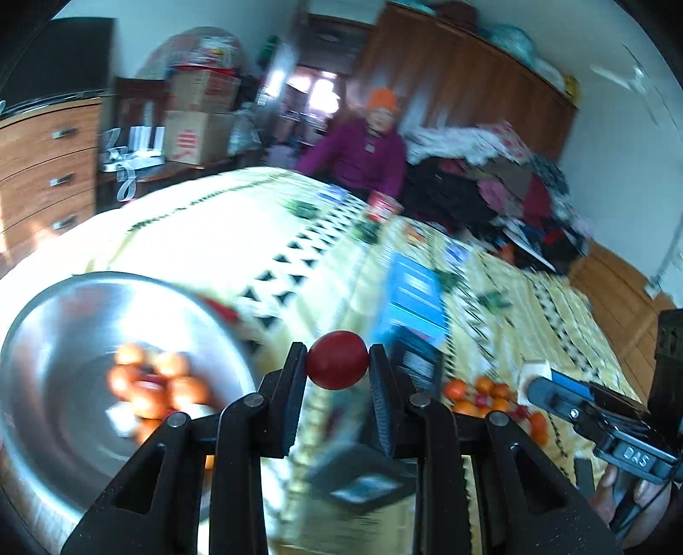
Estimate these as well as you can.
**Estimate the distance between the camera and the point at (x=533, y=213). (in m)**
1.30

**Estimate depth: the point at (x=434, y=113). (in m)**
1.66

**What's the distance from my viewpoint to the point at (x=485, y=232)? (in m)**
1.48

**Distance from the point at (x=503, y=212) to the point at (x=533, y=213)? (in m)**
0.23

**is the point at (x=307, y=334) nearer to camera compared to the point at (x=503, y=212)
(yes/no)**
yes

